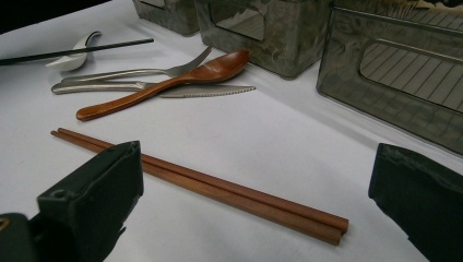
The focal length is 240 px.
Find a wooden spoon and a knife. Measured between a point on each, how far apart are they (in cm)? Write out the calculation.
Wooden spoon: at (222, 68), depth ≈ 24.3 cm
Knife: at (187, 91), depth ≈ 24.3 cm
Gap in the image plane ≈ 4.3 cm
Depth gap = 24.3 − 24.3 = 0.0 cm
Straight-line distance = √(gap in the image plane² + depth gap²) = √(4.3² + 0.0²) = 4.3 cm
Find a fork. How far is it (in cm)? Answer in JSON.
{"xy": [177, 70], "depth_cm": 27.1}
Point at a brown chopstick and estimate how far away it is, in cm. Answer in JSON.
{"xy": [224, 191], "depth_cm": 15.5}
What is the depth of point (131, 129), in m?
0.215
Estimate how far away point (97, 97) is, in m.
0.256
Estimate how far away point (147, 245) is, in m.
0.141
